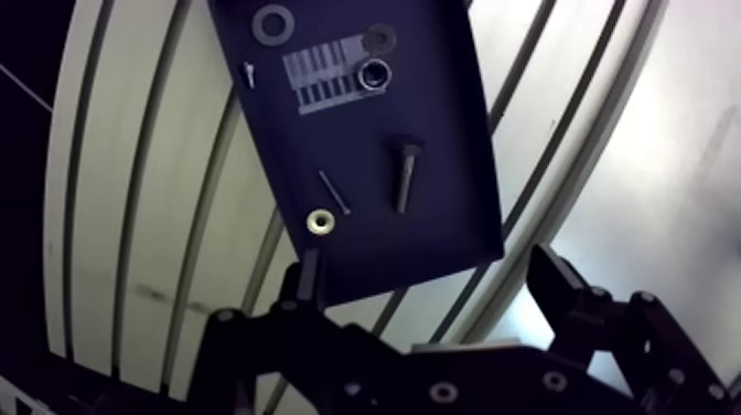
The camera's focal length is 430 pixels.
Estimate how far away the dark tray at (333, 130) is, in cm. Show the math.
Physical span ≈ 12.6 cm
Opposite edges: (260, 156), (483, 97)
Span in pixels = √((483 − 260)² + (156 − 97)²) = 231 px
Distance = focal length × physical span ÷ span in pixels = 430 × 12.6 ÷ 231 = 23.5 cm
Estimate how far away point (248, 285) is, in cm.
29.5
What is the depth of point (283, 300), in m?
0.129
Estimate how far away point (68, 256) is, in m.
0.280
